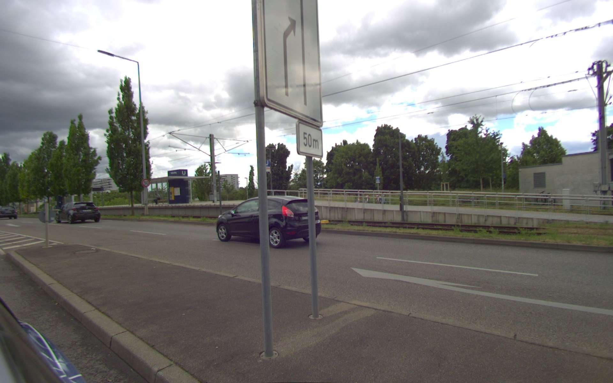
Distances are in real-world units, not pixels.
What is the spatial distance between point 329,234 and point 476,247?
3.87m

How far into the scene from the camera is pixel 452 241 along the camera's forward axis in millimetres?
9447

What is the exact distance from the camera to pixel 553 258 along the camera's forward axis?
686cm

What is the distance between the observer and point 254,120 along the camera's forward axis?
2581 millimetres

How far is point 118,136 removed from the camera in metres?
24.1

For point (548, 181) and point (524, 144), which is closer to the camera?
point (548, 181)

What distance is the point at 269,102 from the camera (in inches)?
105

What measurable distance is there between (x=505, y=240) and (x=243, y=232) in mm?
7418

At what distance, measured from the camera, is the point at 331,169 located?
44554mm

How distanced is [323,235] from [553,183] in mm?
27014

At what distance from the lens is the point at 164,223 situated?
62.6 feet

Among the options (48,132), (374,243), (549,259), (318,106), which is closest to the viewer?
(318,106)

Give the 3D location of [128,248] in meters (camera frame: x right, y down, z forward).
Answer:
(-5.17, 1.70, 9.51)

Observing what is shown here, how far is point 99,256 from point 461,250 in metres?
8.80

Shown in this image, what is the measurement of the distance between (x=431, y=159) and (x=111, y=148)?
38079 mm

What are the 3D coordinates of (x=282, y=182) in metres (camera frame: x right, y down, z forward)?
(-3.48, -1.38, 56.51)

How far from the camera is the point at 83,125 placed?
32.3m

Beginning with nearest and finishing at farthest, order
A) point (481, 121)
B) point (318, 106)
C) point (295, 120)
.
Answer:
point (295, 120) < point (318, 106) < point (481, 121)

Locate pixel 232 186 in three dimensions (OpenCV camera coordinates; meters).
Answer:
(-10.99, -0.64, 50.35)

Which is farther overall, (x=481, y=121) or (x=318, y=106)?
(x=481, y=121)

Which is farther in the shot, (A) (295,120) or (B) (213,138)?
(B) (213,138)

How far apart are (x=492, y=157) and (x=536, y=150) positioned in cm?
1902

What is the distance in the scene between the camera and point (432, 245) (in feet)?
29.1
